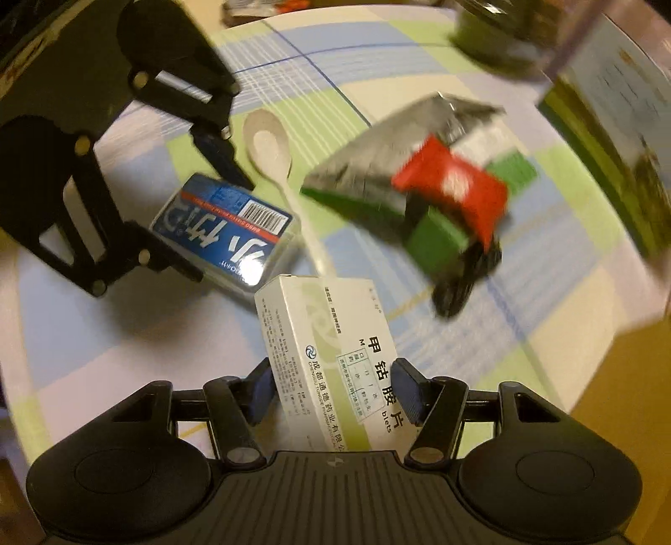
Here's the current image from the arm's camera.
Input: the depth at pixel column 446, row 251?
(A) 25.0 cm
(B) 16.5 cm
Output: B
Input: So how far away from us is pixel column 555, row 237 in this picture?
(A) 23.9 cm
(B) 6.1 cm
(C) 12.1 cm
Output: A
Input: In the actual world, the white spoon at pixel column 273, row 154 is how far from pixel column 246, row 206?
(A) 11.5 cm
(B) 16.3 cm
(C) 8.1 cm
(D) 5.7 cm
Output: C
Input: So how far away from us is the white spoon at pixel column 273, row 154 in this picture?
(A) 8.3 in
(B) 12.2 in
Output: A
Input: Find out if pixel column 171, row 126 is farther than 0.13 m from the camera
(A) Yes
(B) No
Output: A
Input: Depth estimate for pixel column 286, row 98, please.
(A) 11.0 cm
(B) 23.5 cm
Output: B
